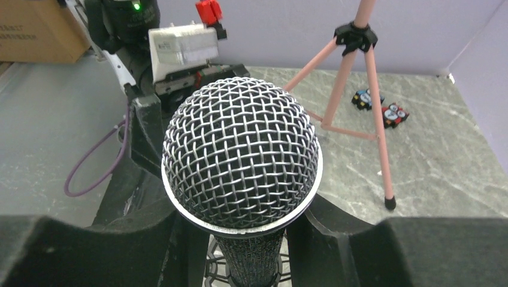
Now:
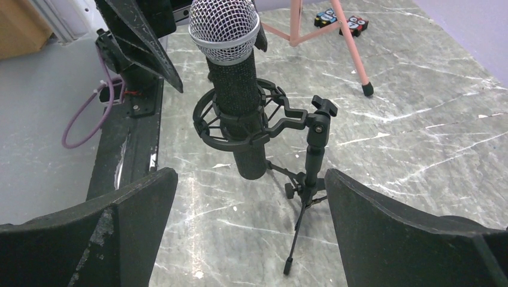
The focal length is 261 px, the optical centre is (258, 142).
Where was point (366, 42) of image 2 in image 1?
[401, 138]
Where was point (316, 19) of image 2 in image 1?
[355, 97]
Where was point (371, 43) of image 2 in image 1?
[406, 141]
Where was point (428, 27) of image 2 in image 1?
[471, 136]
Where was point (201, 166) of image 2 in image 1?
hidden
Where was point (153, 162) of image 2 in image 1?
hidden
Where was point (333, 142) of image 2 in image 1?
hidden
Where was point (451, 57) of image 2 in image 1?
[489, 182]
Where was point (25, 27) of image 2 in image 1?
[67, 41]
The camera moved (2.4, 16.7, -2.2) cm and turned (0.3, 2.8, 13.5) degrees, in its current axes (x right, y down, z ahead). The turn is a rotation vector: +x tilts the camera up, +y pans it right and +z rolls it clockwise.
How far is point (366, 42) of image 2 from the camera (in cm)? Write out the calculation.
Same point in image 1: (401, 138)
Lens distortion: small
With the camera's turn undone = (401, 138) rotated by (-0.3, -2.8, -13.5) degrees = (380, 108)
Disparity in y = 108 - 42 = 66 px
Pixels from centre = 108 - 142 = -34 px
Depth = (focal length × move down - pixels from centre × move ahead) / disparity = (261 × 16.7 - (-34) × (-2.2)) / 66 = (4358.7 - 74.8) / 66 = 4283.9 / 66 = 64.9 cm
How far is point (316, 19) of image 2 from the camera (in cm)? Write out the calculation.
Same point in image 1: (355, 97)
Lens distortion: small
With the camera's turn undone = (355, 97) rotated by (-0.3, -2.8, -13.5) degrees = (328, 80)
Disparity in y = 80 - 19 = 61 px
Pixels from centre = 80 - 142 = -62 px
Depth = (focal length × move down - pixels from centre × move ahead) / disparity = (261 × 16.7 - (-62) × (-2.2)) / 61 = (4358.7 - 136.4) / 61 = 4222.3 / 61 = 69.2 cm
